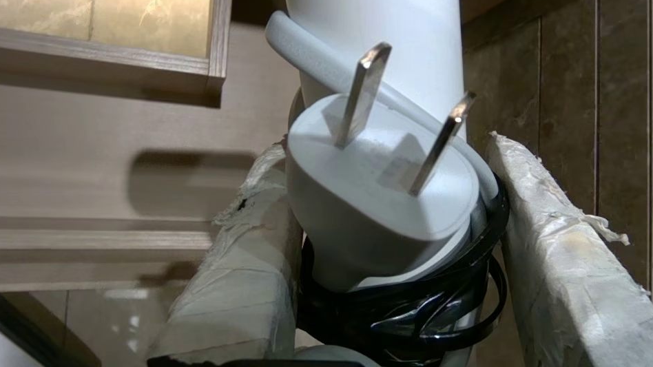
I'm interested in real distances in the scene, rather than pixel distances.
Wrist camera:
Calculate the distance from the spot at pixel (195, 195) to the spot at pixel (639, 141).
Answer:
0.508 metres
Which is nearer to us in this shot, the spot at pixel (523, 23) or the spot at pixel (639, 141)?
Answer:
the spot at pixel (639, 141)
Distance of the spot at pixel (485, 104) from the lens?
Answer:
0.651 metres
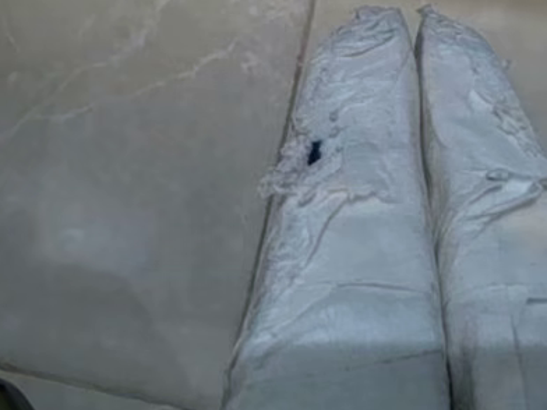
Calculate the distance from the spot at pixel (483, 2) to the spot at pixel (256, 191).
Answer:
0.222 metres
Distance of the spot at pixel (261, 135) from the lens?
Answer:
0.664 metres
